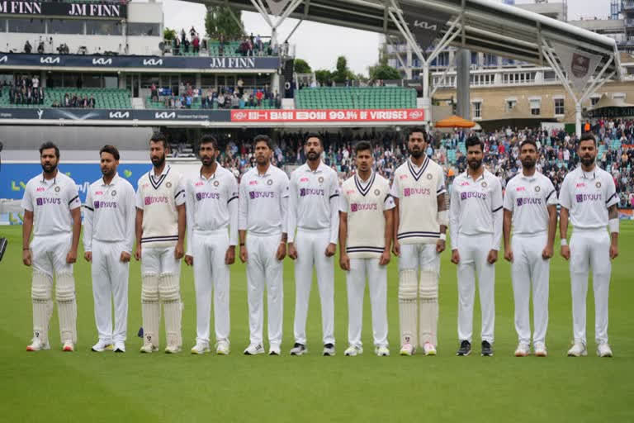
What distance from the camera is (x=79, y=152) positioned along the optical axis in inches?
1937

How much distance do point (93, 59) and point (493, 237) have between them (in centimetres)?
4976

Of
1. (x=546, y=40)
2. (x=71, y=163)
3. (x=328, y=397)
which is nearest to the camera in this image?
(x=328, y=397)

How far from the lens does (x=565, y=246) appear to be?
33.6 ft

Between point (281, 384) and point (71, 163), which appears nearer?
point (281, 384)

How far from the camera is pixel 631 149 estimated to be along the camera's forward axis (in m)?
48.3

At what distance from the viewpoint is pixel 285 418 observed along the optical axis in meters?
7.06

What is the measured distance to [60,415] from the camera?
23.9 ft

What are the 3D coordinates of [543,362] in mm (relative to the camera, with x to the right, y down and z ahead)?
(2255, 1499, 9344)

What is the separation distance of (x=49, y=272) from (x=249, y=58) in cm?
4778

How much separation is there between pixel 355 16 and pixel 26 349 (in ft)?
159

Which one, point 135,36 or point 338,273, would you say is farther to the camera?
point 135,36

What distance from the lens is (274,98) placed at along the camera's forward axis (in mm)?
57375

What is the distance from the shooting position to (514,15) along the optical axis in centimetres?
5259

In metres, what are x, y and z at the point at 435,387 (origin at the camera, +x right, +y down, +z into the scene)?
(1.01, 1.51, 8.04)

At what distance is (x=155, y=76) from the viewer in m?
58.9

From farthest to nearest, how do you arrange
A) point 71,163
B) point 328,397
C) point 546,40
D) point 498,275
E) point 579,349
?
1. point 546,40
2. point 71,163
3. point 498,275
4. point 579,349
5. point 328,397

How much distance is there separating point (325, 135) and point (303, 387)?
50.8 metres

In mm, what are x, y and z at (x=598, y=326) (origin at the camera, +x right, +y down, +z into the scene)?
(3000, 1225, 9992)

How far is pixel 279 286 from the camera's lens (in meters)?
10.3

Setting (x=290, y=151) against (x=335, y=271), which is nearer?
(x=335, y=271)

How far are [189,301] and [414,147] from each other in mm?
7055

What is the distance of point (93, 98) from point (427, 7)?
67.6 ft
